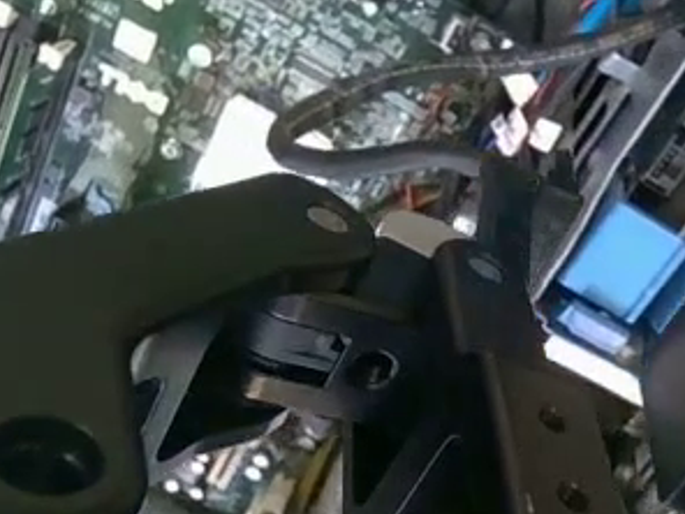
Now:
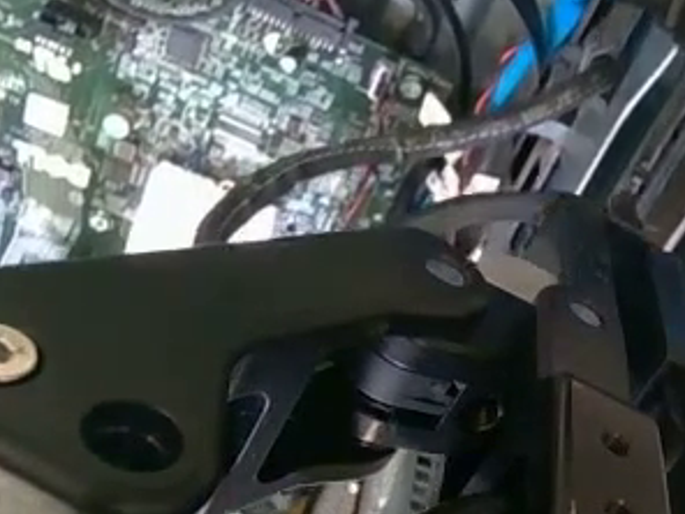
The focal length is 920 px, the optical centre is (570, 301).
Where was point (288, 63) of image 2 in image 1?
[369, 8]
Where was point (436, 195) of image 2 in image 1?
[498, 137]
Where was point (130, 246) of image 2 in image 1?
[195, 175]
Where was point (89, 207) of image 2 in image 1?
[161, 134]
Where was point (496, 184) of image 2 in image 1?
[558, 130]
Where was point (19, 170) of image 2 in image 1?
[101, 92]
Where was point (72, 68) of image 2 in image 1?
out of view
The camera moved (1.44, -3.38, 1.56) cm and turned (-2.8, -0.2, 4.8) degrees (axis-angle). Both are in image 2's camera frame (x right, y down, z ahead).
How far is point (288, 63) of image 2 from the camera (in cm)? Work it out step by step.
Match in image 1: (369, 8)
Lens distortion: small
With the camera's turn undone = (369, 8) rotated by (2.8, 0.2, -4.8) degrees = (343, -24)
Disparity in y = -24 - 63 = -87 px
Pixels from centre = -24 - 301 = -325 px
Depth = (focal length * move down - pixels from centre * move ahead) / disparity = (920 * (-3.38) - (-325) * 1.56) / (-87) = (-3109.6 - (-507)) / (-87) = -2602.6 / (-87) = 29.9 cm
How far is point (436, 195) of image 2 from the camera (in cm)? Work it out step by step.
Match in image 1: (498, 137)
Lens distortion: small
With the camera's turn undone = (498, 137) rotated by (2.8, 0.2, -4.8) degrees = (485, 97)
Disparity in y = 97 - 195 = -98 px
Pixels from centre = 97 - 301 = -204 px
Depth = (focal length * move down - pixels from centre * move ahead) / disparity = (920 * (-3.38) - (-204) * 1.56) / (-98) = (-3109.6 - (-318.24)) / (-98) = -2791.36 / (-98) = 28.5 cm
